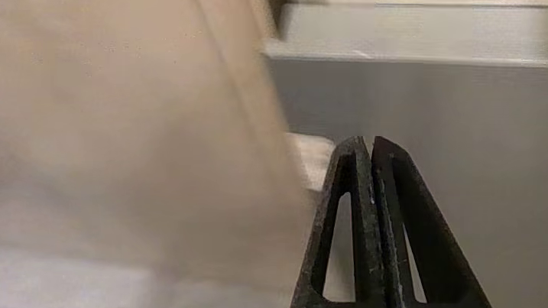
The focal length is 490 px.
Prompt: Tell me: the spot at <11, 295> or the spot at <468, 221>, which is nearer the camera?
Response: Weighing the spot at <11, 295> against the spot at <468, 221> for camera distance, the nearer is the spot at <468, 221>.

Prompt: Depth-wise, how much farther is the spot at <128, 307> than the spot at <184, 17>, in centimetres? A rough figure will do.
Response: Taking the spot at <184, 17> as the reference, the spot at <128, 307> is farther away by 68 centimeters.

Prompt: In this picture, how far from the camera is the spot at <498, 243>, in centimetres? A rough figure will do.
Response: The range from the camera to the spot at <498, 243> is 53 centimeters.

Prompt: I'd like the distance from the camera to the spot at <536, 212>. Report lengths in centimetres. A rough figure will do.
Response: The z-distance from the camera to the spot at <536, 212> is 46 centimeters.

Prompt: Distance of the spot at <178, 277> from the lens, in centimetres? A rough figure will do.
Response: The distance between the lens and the spot at <178, 277> is 119 centimeters.

